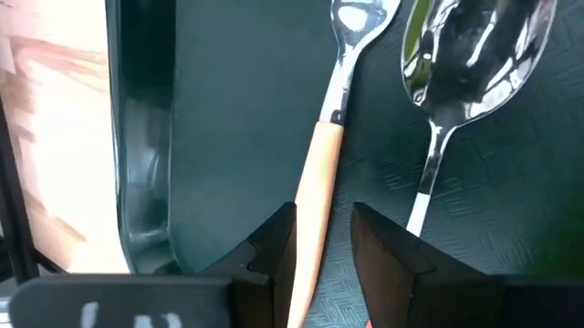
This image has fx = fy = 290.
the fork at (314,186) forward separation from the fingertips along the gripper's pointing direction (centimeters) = 1.1
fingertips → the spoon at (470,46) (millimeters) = 72
